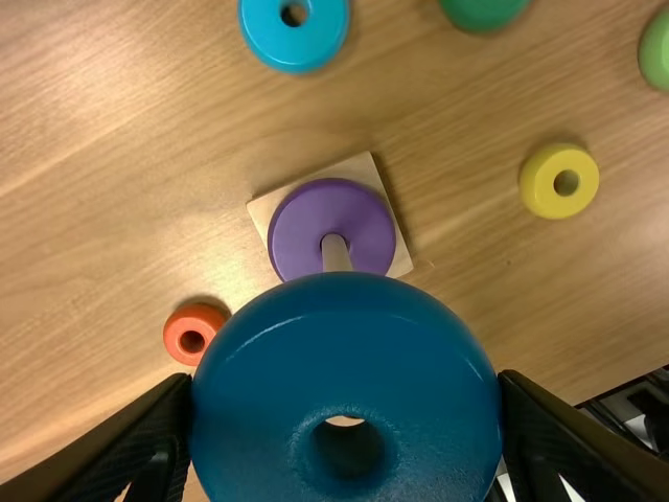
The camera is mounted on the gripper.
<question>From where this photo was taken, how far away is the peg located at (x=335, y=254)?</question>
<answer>About 20.5 centimeters.</answer>
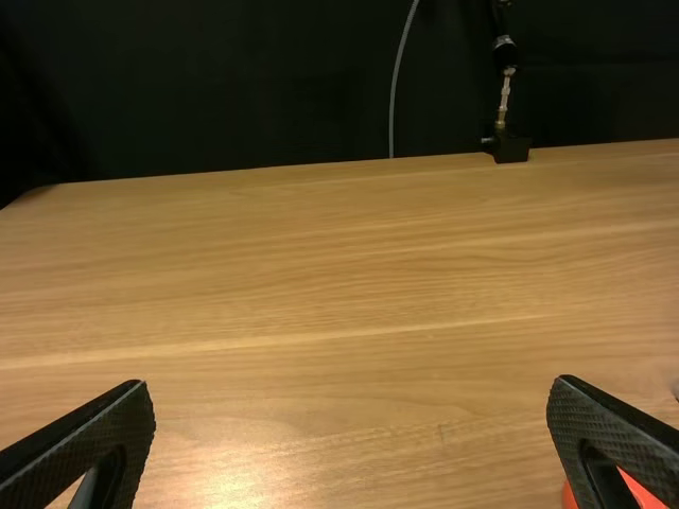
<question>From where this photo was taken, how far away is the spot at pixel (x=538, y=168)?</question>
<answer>About 55.2 centimeters.</answer>
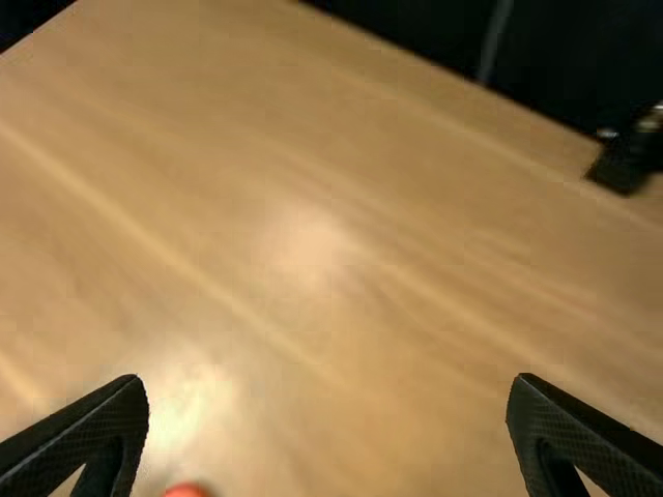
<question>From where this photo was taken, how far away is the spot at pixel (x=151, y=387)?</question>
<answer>About 33.2 centimeters.</answer>
